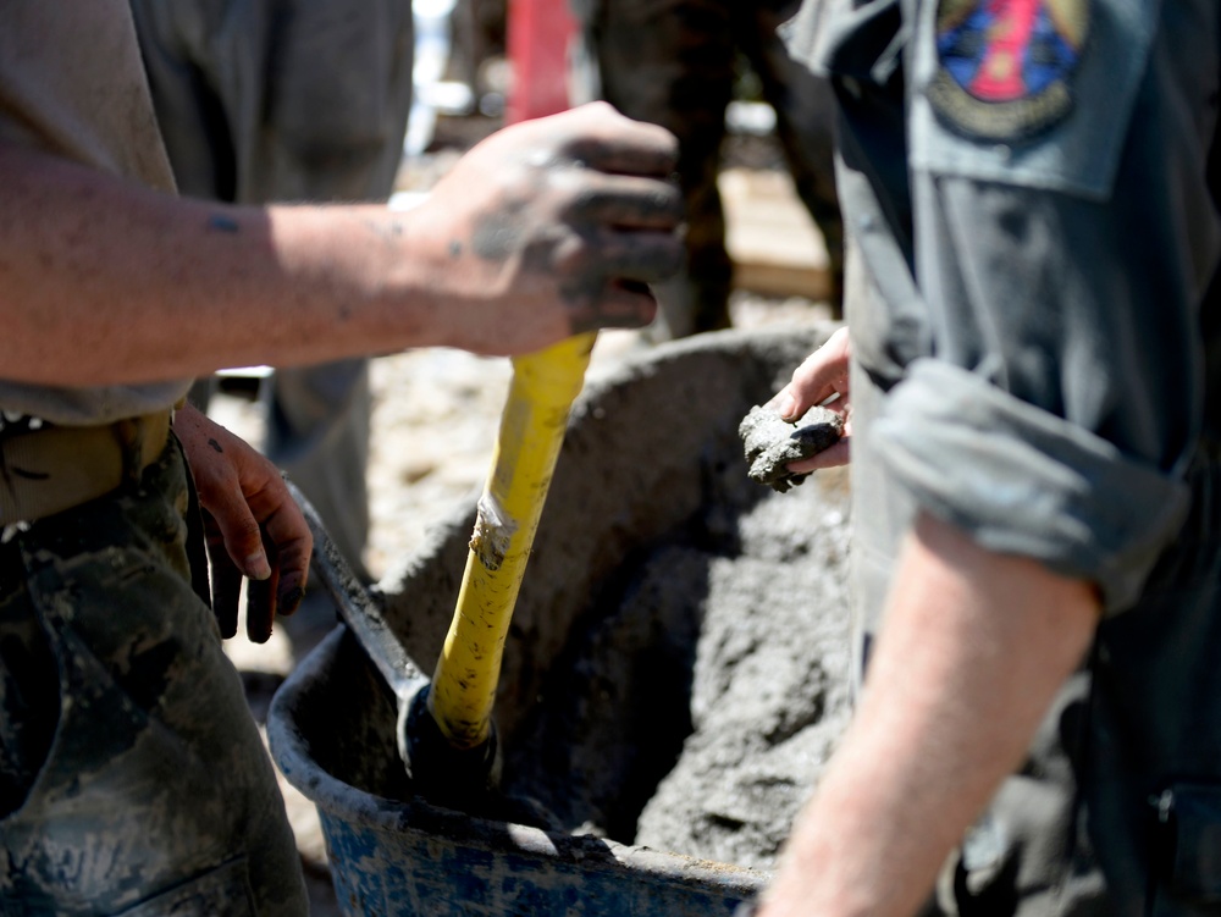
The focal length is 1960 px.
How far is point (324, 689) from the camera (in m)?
1.65
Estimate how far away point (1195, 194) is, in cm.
106.9
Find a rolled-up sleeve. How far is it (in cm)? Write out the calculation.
Location: (1027, 479)
Opposite edges: (888, 405), (1159, 550)
Apparent span = √((1159 - 888)² + (550 - 405)²) = 307 px
Physical span ≈ 16.8 cm
Depth = focal length · physical span / apparent span = 1960 · 16.8 / 307 = 107.3 cm
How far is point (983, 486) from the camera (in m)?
1.07
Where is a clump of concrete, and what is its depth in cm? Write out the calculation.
Location: (785, 442)
Opposite edges: (746, 459), (843, 419)
Apparent span = √((843 - 746)² + (459 - 419)²) = 105 px
Physical span ≈ 8.2 cm
Depth = focal length · physical span / apparent span = 1960 · 8.2 / 105 = 153.1 cm
